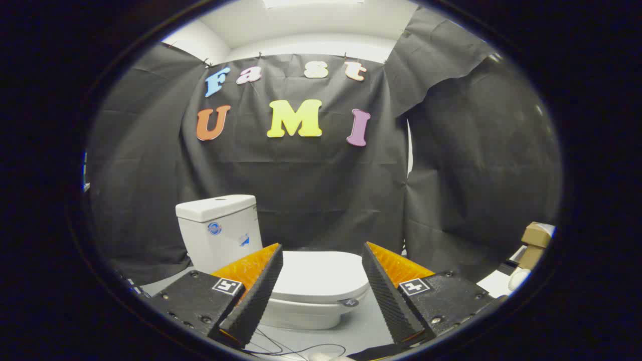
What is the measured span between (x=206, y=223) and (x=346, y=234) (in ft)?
3.39

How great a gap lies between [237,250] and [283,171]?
727 mm

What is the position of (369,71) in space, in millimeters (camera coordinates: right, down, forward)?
(384, -1106, 1032)

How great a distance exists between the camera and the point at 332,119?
1086 mm

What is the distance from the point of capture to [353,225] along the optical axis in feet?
3.90

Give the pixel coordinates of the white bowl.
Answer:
(301, 315)

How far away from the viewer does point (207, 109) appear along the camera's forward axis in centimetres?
91.8

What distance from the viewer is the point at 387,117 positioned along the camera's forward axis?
42.13 inches

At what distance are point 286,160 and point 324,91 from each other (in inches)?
26.49

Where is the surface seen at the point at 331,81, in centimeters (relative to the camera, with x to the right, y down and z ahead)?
(4.4, -91.3, 104.1)

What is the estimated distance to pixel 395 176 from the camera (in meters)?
1.09

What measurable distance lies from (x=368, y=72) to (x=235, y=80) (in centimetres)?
114.3

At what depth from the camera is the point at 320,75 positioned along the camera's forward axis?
1.01 m

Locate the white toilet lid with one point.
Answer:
(321, 273)

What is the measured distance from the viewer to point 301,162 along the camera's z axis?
1.10 m

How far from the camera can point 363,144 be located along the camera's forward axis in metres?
1.13
